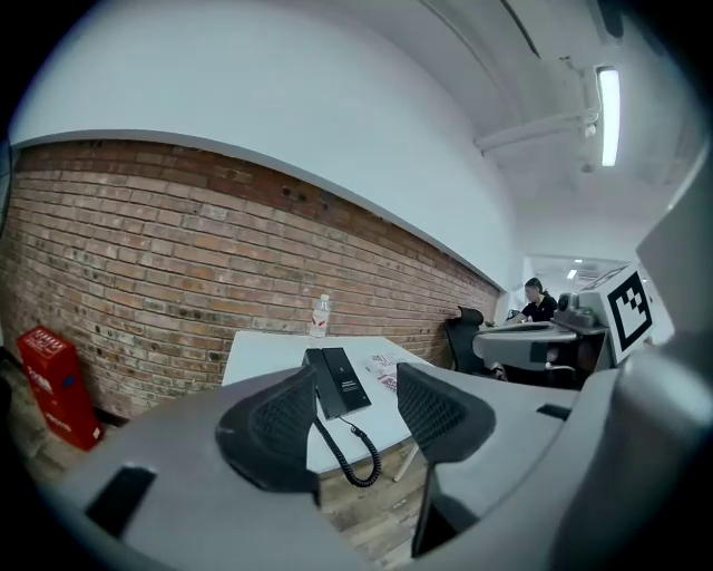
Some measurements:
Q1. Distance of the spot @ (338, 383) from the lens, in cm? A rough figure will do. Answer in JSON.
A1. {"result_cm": 38}

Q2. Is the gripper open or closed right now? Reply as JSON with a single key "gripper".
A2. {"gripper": "open"}

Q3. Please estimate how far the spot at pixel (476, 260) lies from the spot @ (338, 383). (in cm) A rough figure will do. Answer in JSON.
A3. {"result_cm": 159}

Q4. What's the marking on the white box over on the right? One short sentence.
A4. It has a black and white square fiducial-style marker on it.

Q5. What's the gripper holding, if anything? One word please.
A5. Nothing

